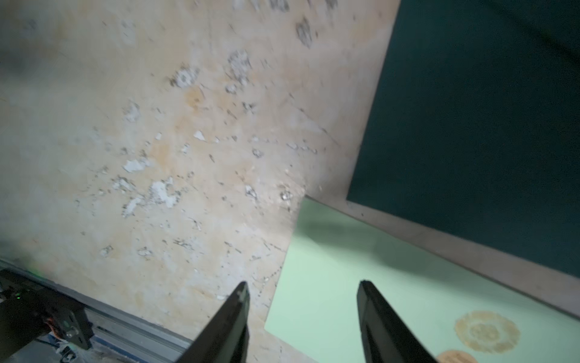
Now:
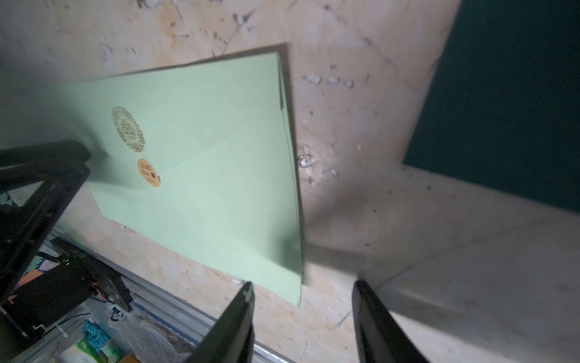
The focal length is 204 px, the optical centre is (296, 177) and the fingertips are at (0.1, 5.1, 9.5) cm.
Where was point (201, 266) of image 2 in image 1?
[187, 285]
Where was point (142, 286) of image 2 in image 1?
[111, 316]
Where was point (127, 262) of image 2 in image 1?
[98, 291]
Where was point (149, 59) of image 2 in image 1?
[172, 118]
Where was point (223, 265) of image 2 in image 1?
[210, 281]
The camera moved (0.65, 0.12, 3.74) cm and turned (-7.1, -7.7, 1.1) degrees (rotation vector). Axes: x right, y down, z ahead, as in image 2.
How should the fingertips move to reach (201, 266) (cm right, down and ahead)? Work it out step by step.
Same point in image 1: (187, 285)
Lens distortion: small
With the camera's turn undone = (187, 285) rotated by (7.1, 7.7, -1.1) degrees = (226, 251)
Shift in x = 226 - 201 = 25 px
Pixels from centre = 226 - 296 = -70 px
Depth = (focal length · move right - pixels from centre · move ahead) / shift = (204 · 0.65 - (-70) · 3.74) / 25 = (132.6 - (-261.8)) / 25 = 394.4 / 25 = 15.8 cm
Right of the camera ≈ -7.4 cm
Down from the camera ≈ 6.4 cm
From the fingertips = (right, down, depth) - fingertips = (-7.4, 6.4, 15.8) - (0.1, 5.1, 9.5) = (-7.5, 1.3, 6.3) cm
Between the fingers? no
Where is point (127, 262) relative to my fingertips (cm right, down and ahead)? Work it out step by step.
Same point in image 1: (98, 291)
Lens distortion: small
With the camera's turn undone = (98, 291) rotated by (7.1, 7.7, -1.1) degrees = (156, 253)
Shift in x = 156 - 127 = 29 px
Pixels from centre = 156 - 296 = -140 px
Depth = (focal length · move right - pixels from centre · move ahead) / shift = (204 · 0.65 - (-140) · 3.74) / 29 = (132.6 - (-523.6)) / 29 = 656.2 / 29 = 22.6 cm
Right of the camera ≈ -18.8 cm
Down from the camera ≈ 8.9 cm
From the fingertips = (right, down, depth) - fingertips = (-18.8, 8.9, 22.6) - (0.1, 5.1, 9.5) = (-18.9, 3.8, 13.1) cm
Between the fingers? no
